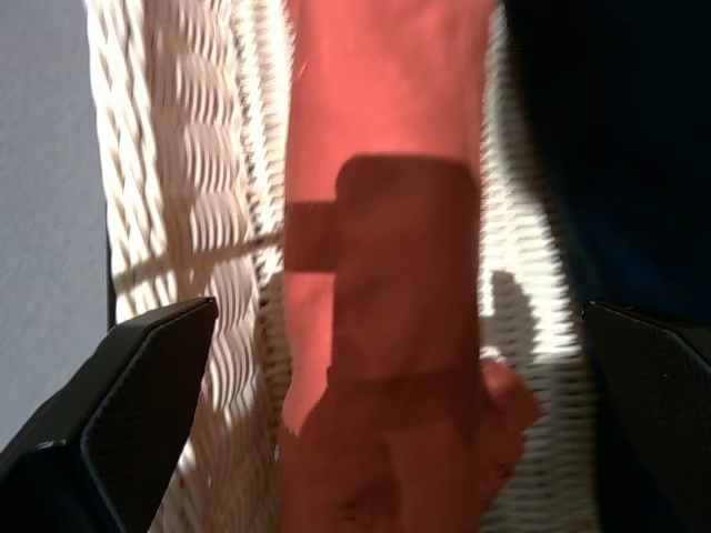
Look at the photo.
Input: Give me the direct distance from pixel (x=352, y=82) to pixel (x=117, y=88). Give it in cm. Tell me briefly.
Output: 6.4 cm
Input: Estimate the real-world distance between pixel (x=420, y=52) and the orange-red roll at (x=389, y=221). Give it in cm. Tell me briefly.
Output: Best guess: 4.8 cm.
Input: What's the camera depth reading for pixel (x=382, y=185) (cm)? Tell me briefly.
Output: Roughly 12.4 cm from the viewpoint.
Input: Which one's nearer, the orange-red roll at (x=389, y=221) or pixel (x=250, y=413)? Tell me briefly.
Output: The orange-red roll at (x=389, y=221) is the nearer one.
